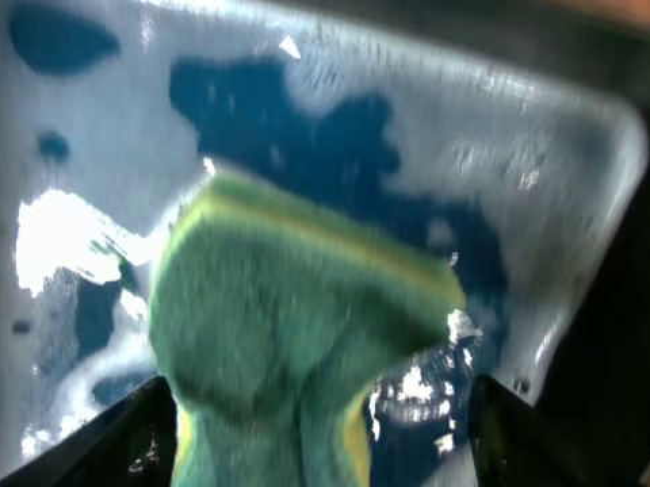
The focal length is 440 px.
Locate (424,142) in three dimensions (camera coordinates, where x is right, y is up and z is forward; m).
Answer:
(0.025, 0.026, 0.112)

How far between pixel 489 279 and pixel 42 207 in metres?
0.122

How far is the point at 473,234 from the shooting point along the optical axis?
0.121 metres

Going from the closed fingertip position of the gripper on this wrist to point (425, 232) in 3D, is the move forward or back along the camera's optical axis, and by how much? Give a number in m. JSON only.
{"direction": "forward", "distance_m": 0.025}

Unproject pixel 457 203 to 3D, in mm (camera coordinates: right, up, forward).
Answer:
(35, 11, 118)

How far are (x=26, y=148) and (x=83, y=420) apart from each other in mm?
84

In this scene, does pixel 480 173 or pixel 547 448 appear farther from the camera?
pixel 480 173

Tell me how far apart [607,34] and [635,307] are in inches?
3.02

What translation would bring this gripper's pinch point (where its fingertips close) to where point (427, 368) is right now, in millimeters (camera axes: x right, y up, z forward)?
(33, -4, 39)

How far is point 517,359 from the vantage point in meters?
0.136

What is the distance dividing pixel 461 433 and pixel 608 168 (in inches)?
3.63

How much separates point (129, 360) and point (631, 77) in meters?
0.156

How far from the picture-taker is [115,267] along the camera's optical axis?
0.119 m

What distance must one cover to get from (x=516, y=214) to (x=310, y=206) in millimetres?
56

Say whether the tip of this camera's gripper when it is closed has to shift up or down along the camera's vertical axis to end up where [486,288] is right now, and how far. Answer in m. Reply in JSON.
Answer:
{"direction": "up", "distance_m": 0.021}

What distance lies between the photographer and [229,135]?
109 mm

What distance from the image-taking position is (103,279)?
12.0cm

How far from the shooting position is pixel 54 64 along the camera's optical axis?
10.1 cm

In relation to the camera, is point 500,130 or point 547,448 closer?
point 547,448

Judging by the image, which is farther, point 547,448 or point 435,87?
point 435,87

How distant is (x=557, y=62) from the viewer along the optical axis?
10.7cm

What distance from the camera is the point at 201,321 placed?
9.6cm

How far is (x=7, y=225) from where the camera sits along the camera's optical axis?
4.48 inches

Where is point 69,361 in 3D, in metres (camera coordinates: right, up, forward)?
(-0.076, -0.035, 0.129)

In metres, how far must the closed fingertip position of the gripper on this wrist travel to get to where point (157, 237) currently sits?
0.060
